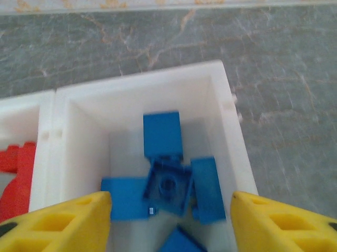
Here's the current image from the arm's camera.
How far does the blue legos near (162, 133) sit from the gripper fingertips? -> Distance is 8.5 cm.
